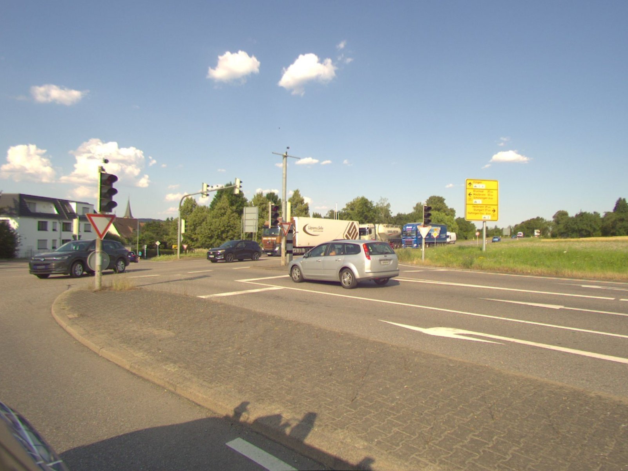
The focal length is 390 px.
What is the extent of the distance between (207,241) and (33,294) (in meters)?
48.9

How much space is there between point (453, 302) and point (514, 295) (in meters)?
2.08

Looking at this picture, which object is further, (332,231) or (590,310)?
(332,231)

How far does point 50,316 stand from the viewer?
804 centimetres

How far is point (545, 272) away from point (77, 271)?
19.4 metres

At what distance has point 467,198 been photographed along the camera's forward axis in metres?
23.4

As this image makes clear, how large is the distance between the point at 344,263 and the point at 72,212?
75972 millimetres

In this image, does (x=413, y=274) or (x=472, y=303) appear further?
(x=413, y=274)

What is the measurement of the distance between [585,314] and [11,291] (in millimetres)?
15930

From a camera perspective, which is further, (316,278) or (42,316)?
(316,278)

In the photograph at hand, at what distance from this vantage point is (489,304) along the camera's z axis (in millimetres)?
8817

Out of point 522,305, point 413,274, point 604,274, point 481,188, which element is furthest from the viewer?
point 481,188

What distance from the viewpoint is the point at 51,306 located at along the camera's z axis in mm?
9038

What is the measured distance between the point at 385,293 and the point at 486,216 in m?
15.5

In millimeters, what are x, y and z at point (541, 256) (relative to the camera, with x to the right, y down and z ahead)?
(11250, 1022, 18858)

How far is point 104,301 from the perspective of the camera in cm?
951

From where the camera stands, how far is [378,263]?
11702mm

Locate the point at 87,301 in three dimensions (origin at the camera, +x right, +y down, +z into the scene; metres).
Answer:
(-5.28, 1.50, 9.46)

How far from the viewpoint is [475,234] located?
65.7 m

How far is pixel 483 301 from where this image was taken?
30.3 feet

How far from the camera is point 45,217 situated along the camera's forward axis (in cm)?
6638

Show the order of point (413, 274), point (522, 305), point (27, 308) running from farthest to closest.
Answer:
point (413, 274) → point (27, 308) → point (522, 305)

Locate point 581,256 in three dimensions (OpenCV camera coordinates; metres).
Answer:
(12.09, 0.91, 17.13)
